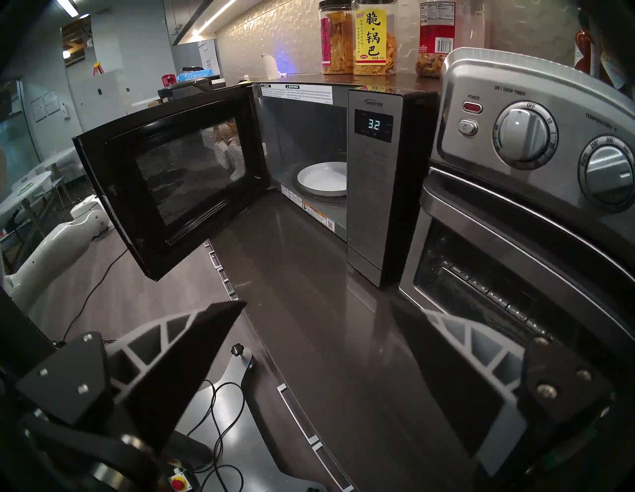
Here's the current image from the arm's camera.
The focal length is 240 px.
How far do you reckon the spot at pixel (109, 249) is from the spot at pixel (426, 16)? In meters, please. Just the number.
2.813

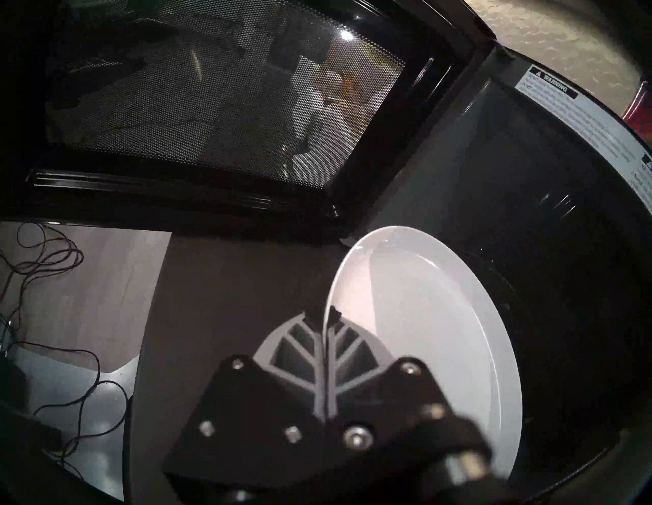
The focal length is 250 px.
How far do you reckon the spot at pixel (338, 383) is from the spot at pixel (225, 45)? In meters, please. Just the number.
0.213

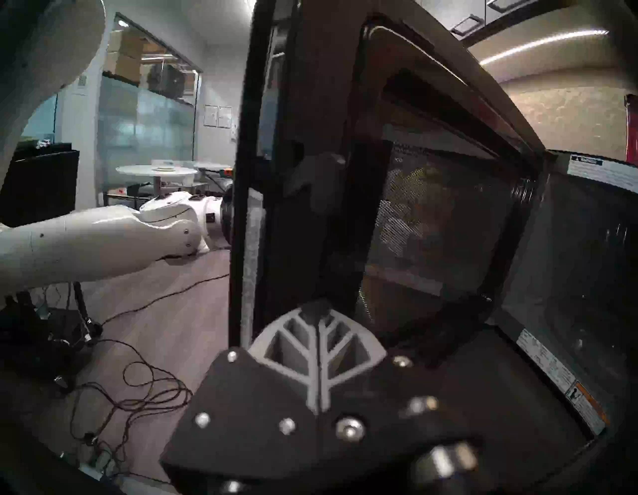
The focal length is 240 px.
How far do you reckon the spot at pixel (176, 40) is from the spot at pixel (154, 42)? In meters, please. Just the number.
0.451

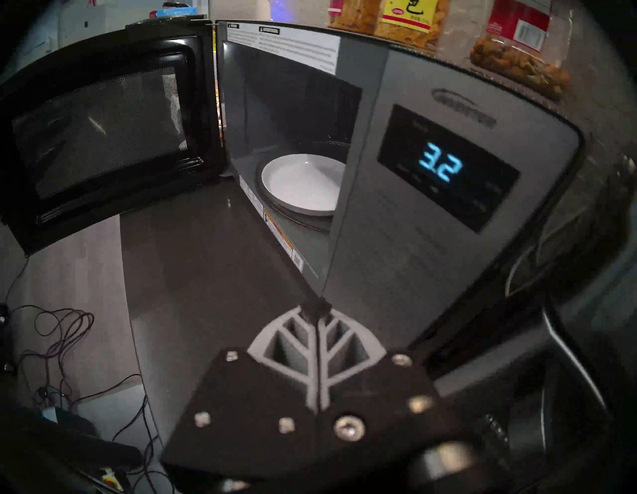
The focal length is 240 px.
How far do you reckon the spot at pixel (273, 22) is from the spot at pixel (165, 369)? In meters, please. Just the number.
0.398

